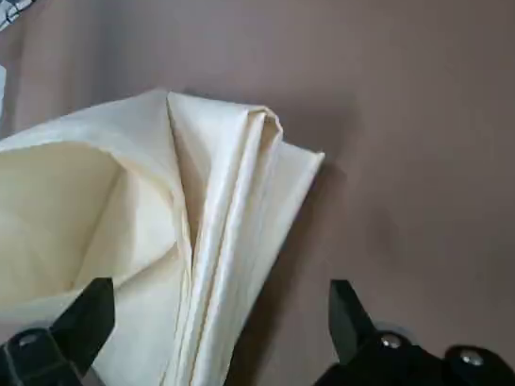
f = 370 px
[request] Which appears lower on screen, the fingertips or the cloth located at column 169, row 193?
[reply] In the photo, the fingertips appear lower than the cloth located at column 169, row 193.
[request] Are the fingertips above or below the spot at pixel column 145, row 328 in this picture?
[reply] In the picture, the fingertips are above the spot at pixel column 145, row 328.
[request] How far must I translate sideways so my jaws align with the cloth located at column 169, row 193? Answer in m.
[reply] Around 0.046 m to the left.
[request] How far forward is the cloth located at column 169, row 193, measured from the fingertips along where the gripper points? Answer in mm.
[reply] It's 109 mm.
